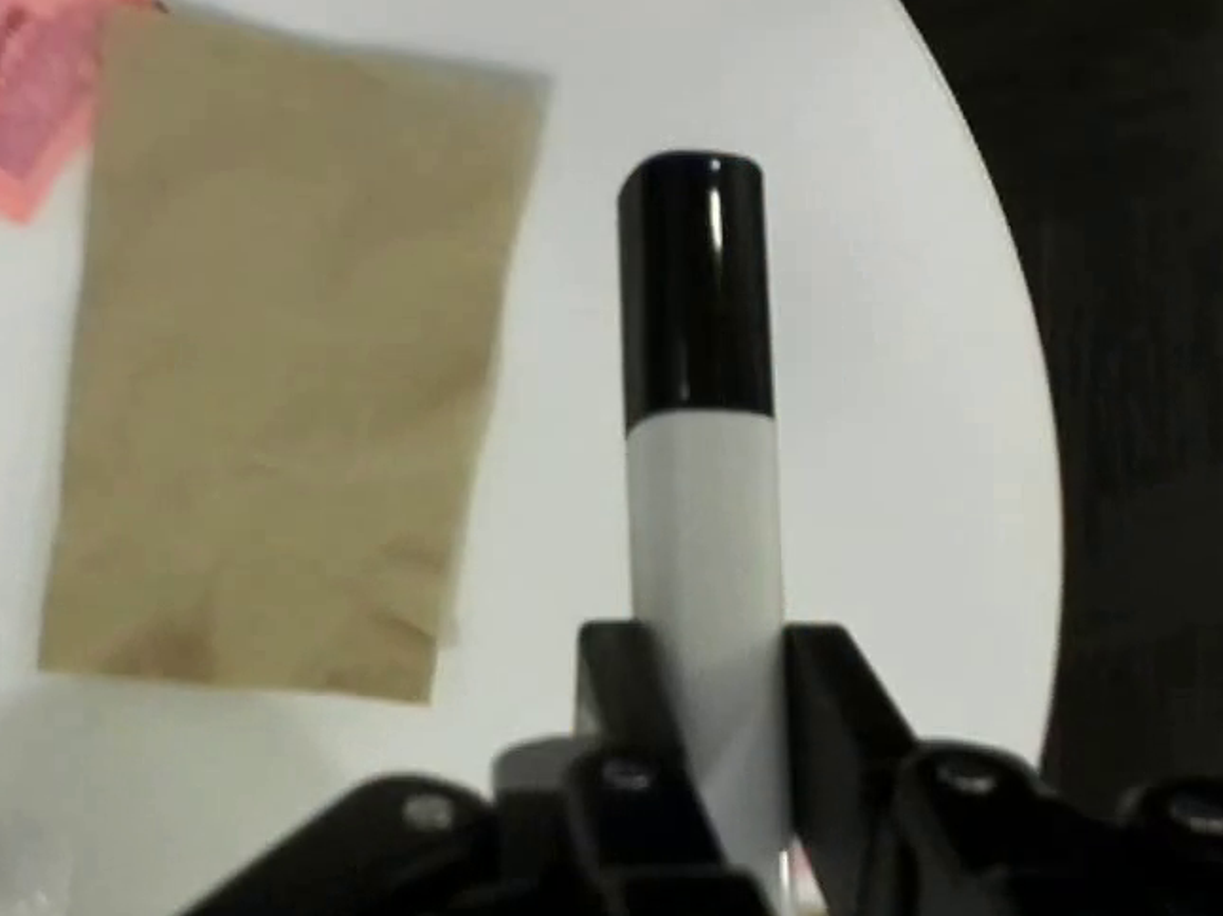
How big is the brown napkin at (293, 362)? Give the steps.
Real span ≈ 16.4 cm
Endpoints: (259, 685), (327, 47)
Span in pixels = √((327 - 259)² + (685 - 47)²) = 642 px
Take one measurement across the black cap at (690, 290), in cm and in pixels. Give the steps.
Real span ≈ 1.8 cm
Endpoints: (623, 293), (767, 287)
Span in pixels = √((767 - 623)² + (293 - 287)²) = 144 px
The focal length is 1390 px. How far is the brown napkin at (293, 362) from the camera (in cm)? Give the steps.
Distance = focal length × real span / span in pixels = 1390 × 16.4 / 642 = 35.5 cm
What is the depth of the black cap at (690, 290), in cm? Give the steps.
Distance = focal length × real span / span in pixels = 1390 × 1.8 / 144 = 17.4 cm
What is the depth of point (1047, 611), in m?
0.442
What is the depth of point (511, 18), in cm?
34.7
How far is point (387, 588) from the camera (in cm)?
37.9
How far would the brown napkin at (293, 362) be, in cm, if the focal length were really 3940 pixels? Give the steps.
Distance = focal length × real span / span in pixels = 3940 × 16.4 / 642 = 100.6 cm
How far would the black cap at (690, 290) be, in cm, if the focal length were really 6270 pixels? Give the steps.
Distance = focal length × real span / span in pixels = 6270 × 1.8 / 144 = 78.4 cm
